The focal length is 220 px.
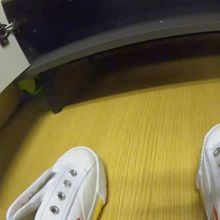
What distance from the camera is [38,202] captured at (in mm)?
187

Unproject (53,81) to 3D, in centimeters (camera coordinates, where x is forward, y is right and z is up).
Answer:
(42.6, -11.9, 6.8)

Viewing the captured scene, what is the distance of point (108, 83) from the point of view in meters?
0.468

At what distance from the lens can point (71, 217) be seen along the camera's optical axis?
6.96 inches

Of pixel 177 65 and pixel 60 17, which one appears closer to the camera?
pixel 177 65

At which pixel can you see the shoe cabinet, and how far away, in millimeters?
[159,27], 292 millimeters

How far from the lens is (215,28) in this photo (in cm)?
25.1

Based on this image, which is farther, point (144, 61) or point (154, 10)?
point (144, 61)

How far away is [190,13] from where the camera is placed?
0.324m

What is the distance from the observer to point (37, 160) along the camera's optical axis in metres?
0.354

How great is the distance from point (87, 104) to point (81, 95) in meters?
0.054

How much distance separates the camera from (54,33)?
482 mm

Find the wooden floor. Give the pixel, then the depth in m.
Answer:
(165,126), 0.289 m

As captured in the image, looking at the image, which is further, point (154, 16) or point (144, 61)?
point (144, 61)

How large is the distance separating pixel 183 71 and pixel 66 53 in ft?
0.735

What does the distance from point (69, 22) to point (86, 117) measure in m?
0.334

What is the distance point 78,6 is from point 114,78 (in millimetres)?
273

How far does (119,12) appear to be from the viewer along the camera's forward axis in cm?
50.1

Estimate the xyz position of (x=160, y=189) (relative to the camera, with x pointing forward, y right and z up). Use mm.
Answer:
(214, 53, -98)
